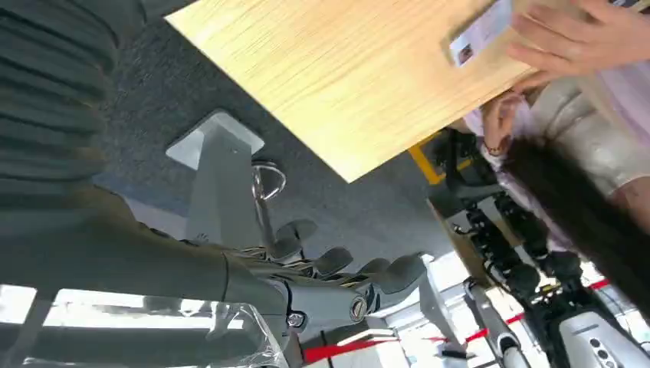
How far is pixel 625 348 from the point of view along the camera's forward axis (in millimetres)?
1239

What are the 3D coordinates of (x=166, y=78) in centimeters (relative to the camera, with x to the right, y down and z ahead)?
(-54.1, -36.8, 112.3)

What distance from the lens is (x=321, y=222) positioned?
2.26 metres

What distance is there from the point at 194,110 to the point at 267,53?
101.4 centimetres

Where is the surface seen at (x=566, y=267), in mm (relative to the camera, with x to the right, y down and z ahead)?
(1054, 355, 1439)

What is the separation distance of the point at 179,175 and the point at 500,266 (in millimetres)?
1587

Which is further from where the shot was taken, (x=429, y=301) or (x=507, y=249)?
(x=429, y=301)

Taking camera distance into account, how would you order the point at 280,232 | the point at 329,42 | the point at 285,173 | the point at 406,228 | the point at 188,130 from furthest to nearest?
the point at 406,228 → the point at 280,232 → the point at 285,173 → the point at 188,130 → the point at 329,42

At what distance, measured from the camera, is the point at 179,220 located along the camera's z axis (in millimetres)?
1785

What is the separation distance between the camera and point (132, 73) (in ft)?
3.53

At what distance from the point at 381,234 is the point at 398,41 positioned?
2.43 meters

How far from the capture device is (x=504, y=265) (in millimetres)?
1591

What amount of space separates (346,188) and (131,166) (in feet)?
3.74

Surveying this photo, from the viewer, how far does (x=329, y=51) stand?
0.38m

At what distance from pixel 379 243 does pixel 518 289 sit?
1.43 meters

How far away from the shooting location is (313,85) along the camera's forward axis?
407 millimetres

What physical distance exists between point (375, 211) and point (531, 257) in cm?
101.2

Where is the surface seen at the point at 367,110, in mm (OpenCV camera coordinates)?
(59, -108, 468)

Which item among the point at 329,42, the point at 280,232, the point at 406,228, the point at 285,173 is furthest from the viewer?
the point at 406,228

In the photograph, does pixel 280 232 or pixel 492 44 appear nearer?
pixel 492 44

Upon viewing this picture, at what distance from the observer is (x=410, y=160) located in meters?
2.00

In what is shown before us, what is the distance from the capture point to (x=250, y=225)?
47.43 inches
